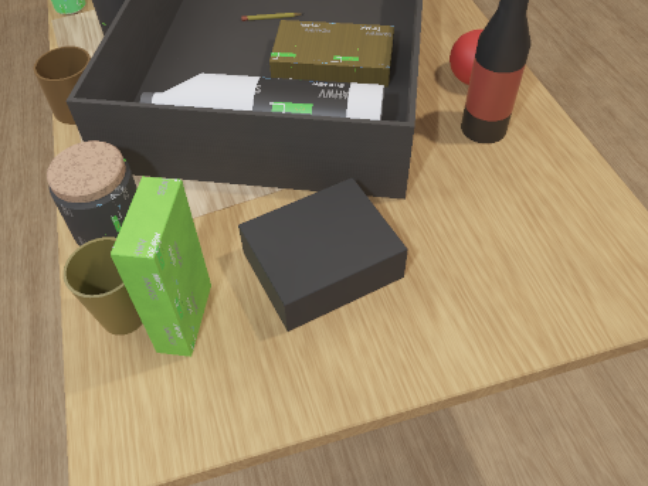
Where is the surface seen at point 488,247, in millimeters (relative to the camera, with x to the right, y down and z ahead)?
(188, 5, 735)

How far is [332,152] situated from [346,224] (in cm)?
9.5

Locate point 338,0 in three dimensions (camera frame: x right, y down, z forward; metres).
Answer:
(0.024, -0.401, 1.034)

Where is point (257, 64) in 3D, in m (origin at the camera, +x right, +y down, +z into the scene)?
(-0.100, -0.268, 0.937)

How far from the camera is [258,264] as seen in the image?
670 mm

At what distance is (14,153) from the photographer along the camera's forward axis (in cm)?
170.0

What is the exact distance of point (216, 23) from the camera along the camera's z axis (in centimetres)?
100.3

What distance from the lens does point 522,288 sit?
701 mm

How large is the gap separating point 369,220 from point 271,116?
15.7 cm

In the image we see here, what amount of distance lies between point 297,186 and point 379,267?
0.581 feet

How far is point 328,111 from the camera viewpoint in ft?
2.480

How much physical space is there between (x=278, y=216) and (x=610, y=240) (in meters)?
0.379

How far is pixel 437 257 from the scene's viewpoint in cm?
72.7

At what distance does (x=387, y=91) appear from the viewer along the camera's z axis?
35.20 inches

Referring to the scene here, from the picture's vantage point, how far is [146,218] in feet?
1.773

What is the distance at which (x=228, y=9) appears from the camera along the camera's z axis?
1026 millimetres
